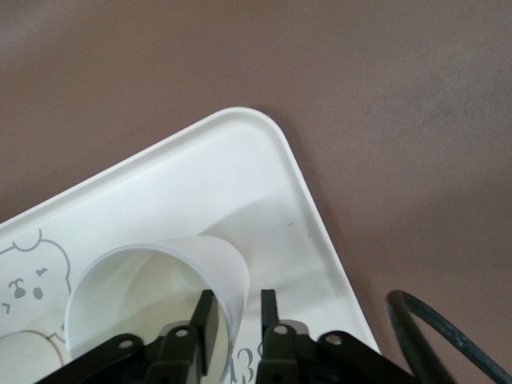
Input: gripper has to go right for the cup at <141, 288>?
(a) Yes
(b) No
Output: (b) No
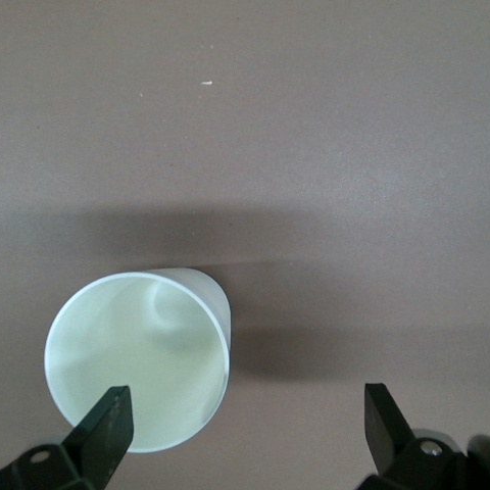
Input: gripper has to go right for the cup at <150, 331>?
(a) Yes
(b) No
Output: (b) No
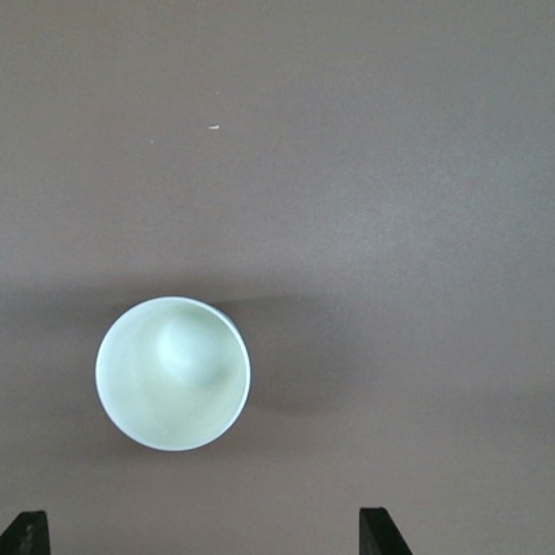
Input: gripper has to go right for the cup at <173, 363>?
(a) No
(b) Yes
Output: (a) No
